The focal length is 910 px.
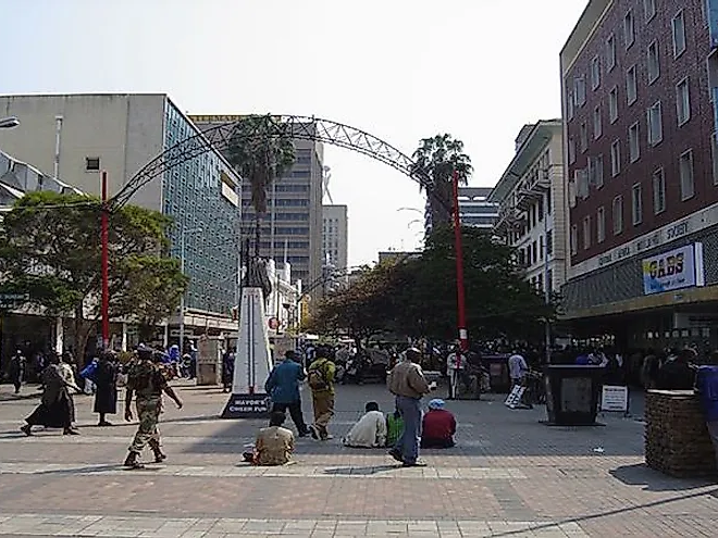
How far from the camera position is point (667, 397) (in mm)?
12449

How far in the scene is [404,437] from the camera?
13655mm

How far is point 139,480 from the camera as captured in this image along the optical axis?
40.2ft

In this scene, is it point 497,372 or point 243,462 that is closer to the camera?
point 243,462

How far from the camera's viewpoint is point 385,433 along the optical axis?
15776 mm

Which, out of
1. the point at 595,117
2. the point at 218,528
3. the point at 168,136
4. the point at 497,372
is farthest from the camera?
the point at 168,136

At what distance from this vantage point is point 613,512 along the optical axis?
1001cm

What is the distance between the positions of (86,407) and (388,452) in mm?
14207

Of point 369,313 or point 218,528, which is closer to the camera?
point 218,528

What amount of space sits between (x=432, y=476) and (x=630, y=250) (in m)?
28.5

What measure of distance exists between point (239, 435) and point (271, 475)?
17.8ft

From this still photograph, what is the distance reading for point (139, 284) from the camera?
32.7m

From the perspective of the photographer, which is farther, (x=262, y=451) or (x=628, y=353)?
(x=628, y=353)

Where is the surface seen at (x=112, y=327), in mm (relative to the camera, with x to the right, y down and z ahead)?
(-13457, 3210, 50192)

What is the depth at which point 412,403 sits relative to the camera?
13.7 metres

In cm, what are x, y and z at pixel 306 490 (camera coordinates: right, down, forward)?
(-66, 278, 1148)

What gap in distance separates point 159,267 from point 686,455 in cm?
2428

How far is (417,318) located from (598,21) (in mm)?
17863

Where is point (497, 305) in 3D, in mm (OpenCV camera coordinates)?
(5915, 1577, 38910)

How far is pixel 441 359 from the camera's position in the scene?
48280mm

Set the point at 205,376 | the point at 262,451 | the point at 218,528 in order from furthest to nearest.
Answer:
the point at 205,376 > the point at 262,451 > the point at 218,528

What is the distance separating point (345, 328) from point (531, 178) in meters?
25.1

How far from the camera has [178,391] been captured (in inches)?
1357
